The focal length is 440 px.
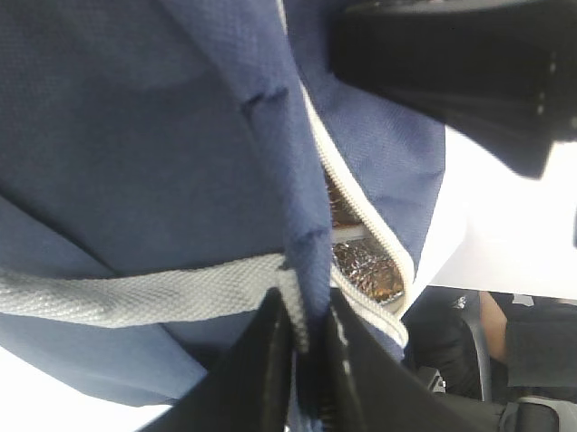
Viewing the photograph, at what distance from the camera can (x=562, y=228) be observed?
0.77 metres

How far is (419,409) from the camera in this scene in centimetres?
6.7

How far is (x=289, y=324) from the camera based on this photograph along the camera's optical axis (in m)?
0.10

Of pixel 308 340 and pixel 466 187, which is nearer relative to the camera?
pixel 308 340

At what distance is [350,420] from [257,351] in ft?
0.08

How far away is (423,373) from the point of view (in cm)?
63.5

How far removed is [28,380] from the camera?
267 millimetres

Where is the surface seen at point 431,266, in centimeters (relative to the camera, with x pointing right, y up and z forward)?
(22.5, -8.0, 71.0)

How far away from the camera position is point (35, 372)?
26.9 centimetres

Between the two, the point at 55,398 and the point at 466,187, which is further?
the point at 466,187

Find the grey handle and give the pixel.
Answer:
[134,299]

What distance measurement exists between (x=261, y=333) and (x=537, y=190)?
0.79m

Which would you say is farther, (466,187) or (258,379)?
(466,187)

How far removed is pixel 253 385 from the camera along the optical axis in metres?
0.07

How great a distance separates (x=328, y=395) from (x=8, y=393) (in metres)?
0.24

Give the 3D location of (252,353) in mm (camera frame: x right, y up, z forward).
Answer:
(-7, -26, 85)

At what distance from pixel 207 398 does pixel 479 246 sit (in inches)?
34.23

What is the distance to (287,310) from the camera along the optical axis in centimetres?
10.2
